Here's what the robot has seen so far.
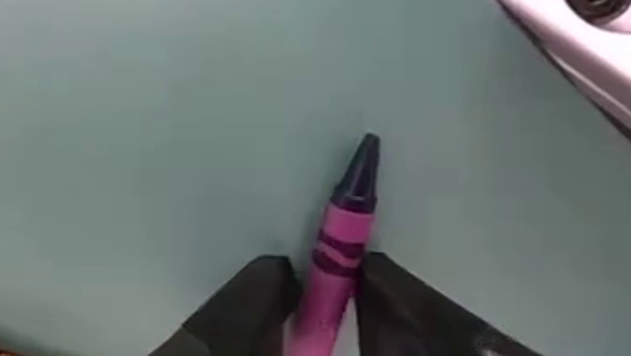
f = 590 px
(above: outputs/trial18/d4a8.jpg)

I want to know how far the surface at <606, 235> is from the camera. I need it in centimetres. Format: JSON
{"answer_cm": 10.3}
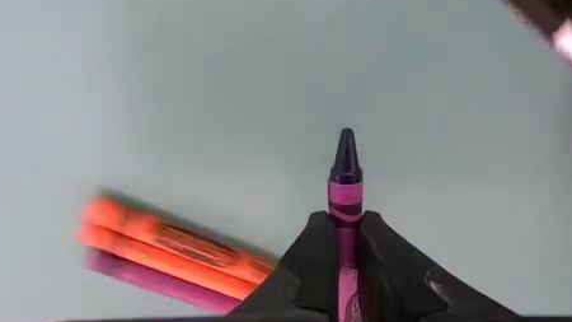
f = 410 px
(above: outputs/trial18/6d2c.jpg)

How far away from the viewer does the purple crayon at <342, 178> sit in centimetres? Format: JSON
{"answer_cm": 9.7}
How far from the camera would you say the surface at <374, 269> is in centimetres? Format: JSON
{"answer_cm": 7.7}
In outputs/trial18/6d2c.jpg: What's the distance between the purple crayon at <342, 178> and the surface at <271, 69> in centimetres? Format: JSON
{"answer_cm": 3.8}
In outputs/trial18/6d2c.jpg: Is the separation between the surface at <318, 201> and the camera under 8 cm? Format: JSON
{"answer": false}
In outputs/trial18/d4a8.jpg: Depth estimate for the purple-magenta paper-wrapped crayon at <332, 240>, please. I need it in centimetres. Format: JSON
{"answer_cm": 9.2}
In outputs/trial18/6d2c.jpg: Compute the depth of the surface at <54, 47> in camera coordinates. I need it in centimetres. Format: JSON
{"answer_cm": 11.6}
